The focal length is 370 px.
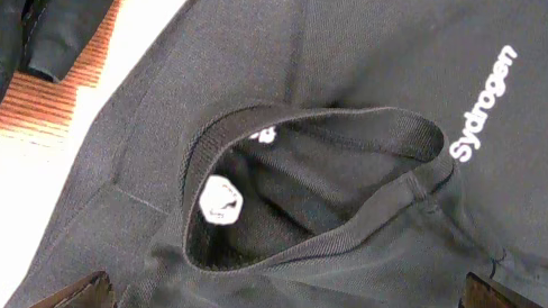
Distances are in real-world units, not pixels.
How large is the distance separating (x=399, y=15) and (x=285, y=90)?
7.2 centimetres

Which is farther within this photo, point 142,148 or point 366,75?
point 366,75

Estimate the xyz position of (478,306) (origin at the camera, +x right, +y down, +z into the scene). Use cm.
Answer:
(4.9, 3.6, 8.3)

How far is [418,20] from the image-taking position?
0.591 ft

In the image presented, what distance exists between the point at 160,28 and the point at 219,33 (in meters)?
0.034

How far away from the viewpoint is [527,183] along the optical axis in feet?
0.613

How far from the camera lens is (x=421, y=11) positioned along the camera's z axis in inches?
7.09

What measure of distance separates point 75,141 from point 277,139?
0.306ft

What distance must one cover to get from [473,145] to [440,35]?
0.193ft

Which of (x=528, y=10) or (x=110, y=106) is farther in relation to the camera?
(x=528, y=10)

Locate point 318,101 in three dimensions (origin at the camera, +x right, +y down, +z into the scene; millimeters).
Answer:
(20, -23, 163)

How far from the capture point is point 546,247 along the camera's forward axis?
0.189m

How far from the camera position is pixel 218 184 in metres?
0.133

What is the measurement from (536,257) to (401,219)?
98mm

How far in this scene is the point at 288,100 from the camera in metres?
0.157

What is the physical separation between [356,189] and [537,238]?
112 mm

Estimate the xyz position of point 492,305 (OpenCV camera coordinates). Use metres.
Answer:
(0.049, 0.034, 0.078)

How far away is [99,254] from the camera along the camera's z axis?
0.156m

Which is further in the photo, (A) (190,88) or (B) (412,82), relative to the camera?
(B) (412,82)

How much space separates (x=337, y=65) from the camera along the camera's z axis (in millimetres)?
169

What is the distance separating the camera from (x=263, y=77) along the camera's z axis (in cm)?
15.7
